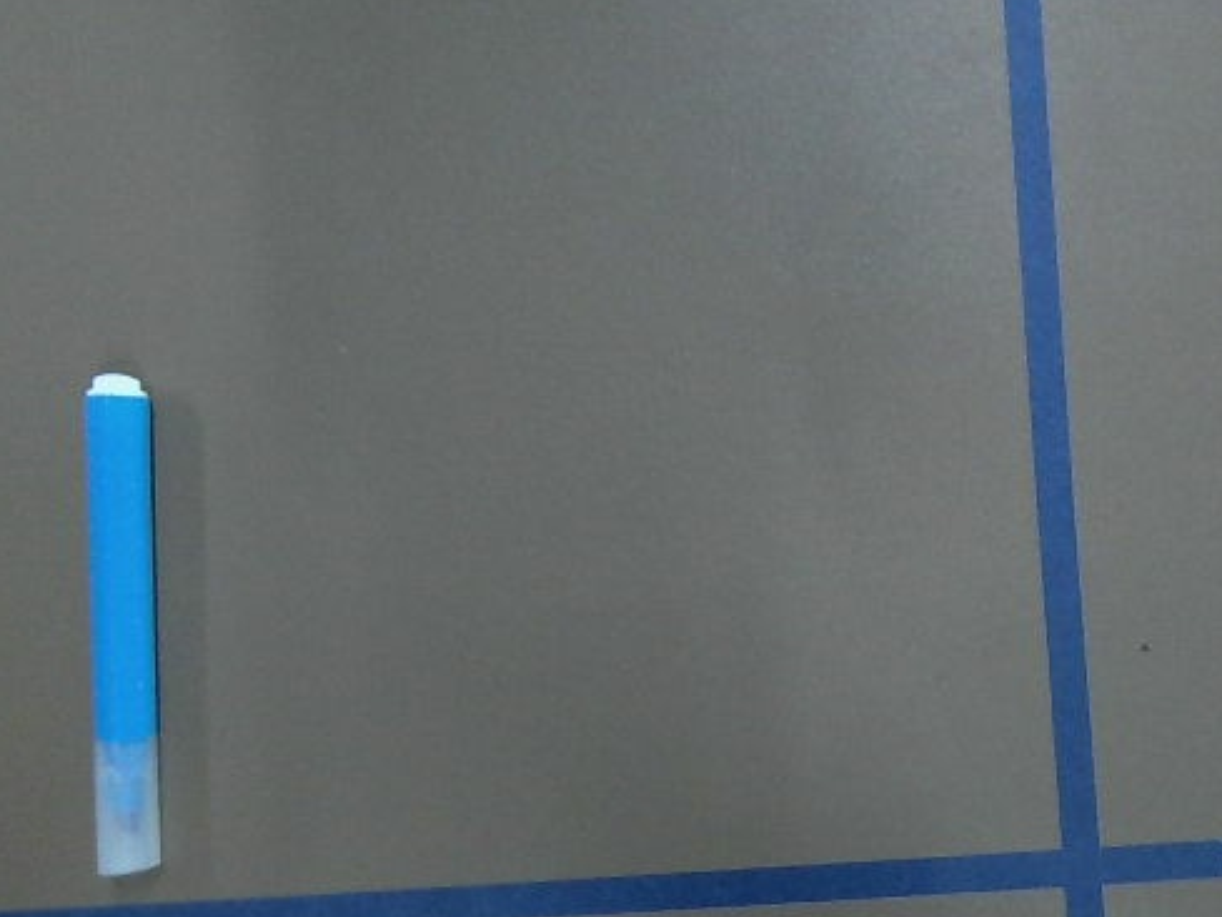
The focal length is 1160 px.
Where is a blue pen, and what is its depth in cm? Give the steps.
Pixel: (116, 402)
Opposite edges: (117, 374), (128, 872)
Apparent size = √((128 − 117)² + (872 − 374)²) = 498 px
Real size ≈ 13.4 cm
Depth = focal length × real size / apparent size = 1160 × 13.4 / 498 = 31.2 cm
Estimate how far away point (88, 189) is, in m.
0.325
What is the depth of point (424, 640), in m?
0.317
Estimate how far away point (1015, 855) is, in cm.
31.0
